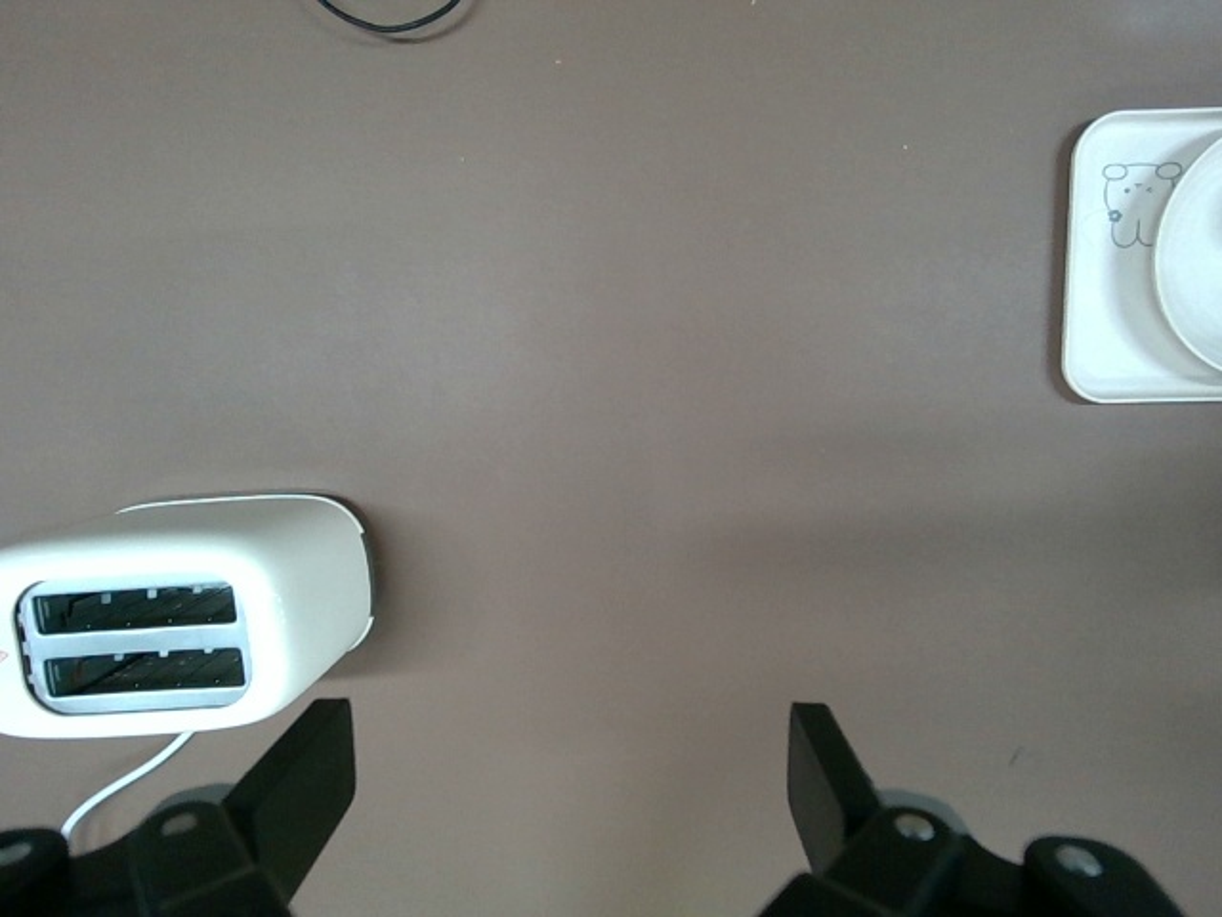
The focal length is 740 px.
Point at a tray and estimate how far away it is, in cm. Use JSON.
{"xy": [1121, 354], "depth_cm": 58.6}
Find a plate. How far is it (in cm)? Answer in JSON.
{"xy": [1190, 230], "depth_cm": 57.5}
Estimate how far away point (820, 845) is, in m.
0.129
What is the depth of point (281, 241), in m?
0.588
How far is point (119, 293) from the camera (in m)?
0.594
